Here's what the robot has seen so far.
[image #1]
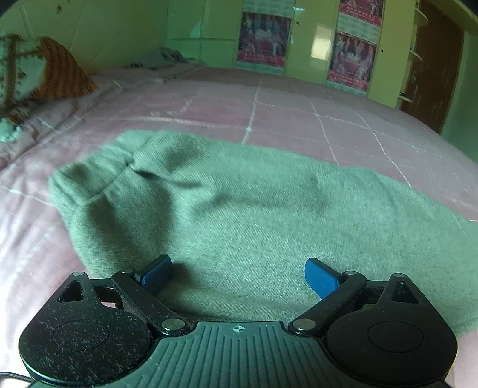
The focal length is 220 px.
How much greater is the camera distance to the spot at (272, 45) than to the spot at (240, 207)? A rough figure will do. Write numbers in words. one hundred twenty-five centimetres
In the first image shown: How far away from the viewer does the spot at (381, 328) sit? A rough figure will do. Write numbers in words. five centimetres
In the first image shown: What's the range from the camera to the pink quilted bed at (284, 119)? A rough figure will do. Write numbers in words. forty-three centimetres
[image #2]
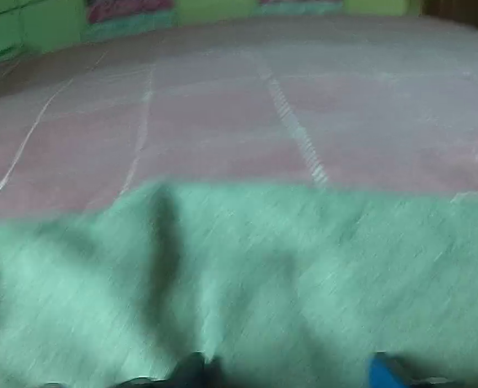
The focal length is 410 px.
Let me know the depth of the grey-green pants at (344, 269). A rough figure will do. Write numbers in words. twenty centimetres
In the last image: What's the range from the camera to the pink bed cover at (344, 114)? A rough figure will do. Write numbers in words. forty-one centimetres
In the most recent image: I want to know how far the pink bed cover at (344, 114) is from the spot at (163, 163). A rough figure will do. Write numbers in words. nineteen centimetres
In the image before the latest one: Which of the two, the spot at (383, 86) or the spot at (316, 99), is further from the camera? the spot at (383, 86)
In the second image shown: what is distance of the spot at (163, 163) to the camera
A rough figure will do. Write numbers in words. thirty-five centimetres
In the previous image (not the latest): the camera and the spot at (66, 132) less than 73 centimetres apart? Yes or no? yes
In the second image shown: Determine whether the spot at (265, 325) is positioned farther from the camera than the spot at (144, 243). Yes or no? no
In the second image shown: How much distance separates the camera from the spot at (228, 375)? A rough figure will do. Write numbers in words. sixteen centimetres
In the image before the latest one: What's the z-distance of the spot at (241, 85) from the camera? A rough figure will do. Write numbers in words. sixty-six centimetres
